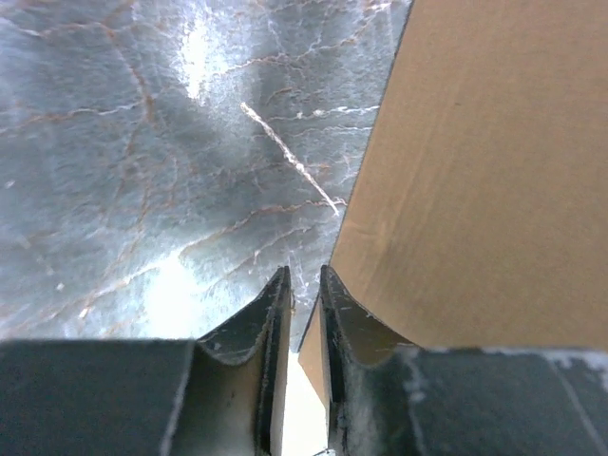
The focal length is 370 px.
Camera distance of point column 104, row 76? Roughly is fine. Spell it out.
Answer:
Eighty-eight millimetres.
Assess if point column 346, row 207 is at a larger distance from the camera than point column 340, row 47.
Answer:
Yes.
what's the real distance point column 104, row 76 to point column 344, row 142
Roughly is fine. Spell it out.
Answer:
Eighty-one millimetres.
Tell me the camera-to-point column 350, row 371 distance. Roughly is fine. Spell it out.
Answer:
Sixty-one millimetres.
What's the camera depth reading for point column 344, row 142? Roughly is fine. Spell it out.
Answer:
One hundred forty millimetres.
